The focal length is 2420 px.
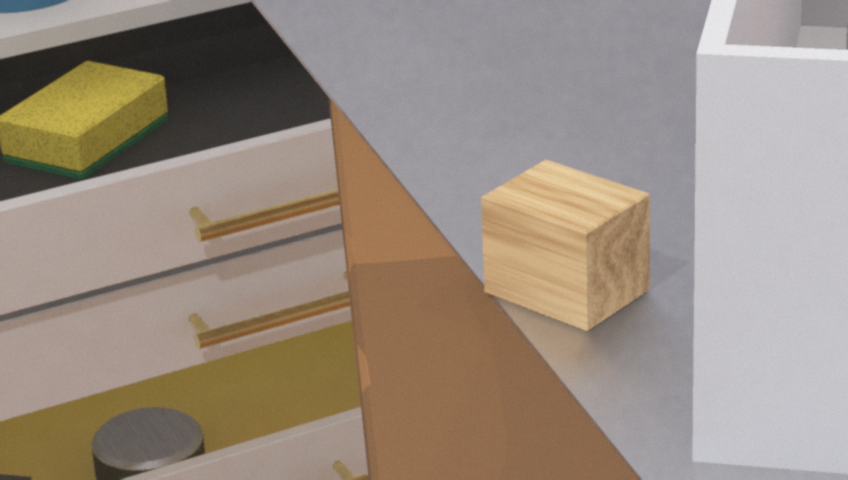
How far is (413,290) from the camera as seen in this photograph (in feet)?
2.453

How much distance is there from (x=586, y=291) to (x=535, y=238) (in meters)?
0.022

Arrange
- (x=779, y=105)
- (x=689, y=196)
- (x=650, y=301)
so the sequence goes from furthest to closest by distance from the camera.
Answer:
1. (x=689, y=196)
2. (x=650, y=301)
3. (x=779, y=105)

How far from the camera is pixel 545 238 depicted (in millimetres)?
714

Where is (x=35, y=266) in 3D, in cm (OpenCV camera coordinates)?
(-24.5, 1.7, 152.9)

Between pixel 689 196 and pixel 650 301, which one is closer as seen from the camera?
pixel 650 301

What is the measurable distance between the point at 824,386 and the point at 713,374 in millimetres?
29

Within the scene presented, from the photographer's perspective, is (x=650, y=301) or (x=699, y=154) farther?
(x=650, y=301)

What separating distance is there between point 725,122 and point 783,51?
2.3cm

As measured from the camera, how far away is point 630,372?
696 millimetres

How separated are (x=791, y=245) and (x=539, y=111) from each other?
9.74 inches

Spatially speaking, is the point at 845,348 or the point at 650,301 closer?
the point at 845,348

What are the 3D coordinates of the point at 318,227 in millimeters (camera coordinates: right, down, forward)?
(-70, -8, 1616)

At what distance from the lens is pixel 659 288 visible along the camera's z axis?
2.423 feet

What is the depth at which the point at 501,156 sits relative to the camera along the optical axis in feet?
2.703

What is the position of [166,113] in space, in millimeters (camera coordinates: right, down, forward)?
(-188, -93, 1772)

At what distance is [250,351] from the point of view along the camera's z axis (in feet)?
6.599

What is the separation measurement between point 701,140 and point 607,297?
0.394 feet

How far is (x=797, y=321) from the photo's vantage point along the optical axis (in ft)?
2.058

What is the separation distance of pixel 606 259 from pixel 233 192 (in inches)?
34.62

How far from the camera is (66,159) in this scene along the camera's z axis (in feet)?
5.545

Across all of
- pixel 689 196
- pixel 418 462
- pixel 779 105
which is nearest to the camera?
pixel 779 105

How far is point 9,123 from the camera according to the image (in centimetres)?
170.2
